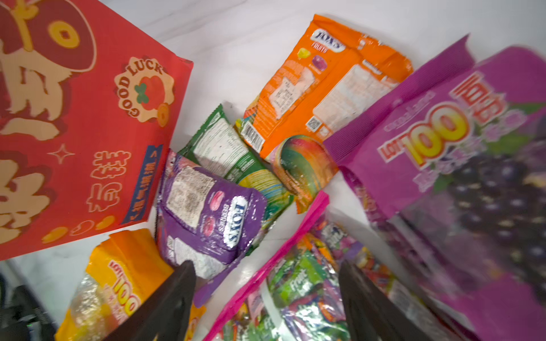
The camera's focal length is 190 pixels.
Depth to the magenta packet @ 442,160, please.
=> around 13.4 cm
How much should the claw move across and up or down to aim at the magenta packet @ 442,160?
=> 12.2 cm right / 3.0 cm up
